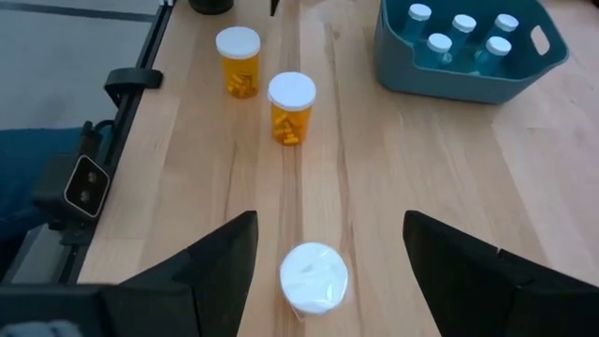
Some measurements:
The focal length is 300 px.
Question: Give your best guess for how wide the close white cap at pixel <314, 277> is. Roughly is fine. Reply in plain English.
Answer: To fit around the close white cap at pixel <314, 277>, the fingers should spread 4 cm.

Question: Which is at a greater distance from the camera, the close white cap at pixel <314, 277> or the bottle at pixel <418, 13>? Reply in plain English.
Answer: Of the close white cap at pixel <314, 277> and the bottle at pixel <418, 13>, the more distant from the viewpoint is the bottle.

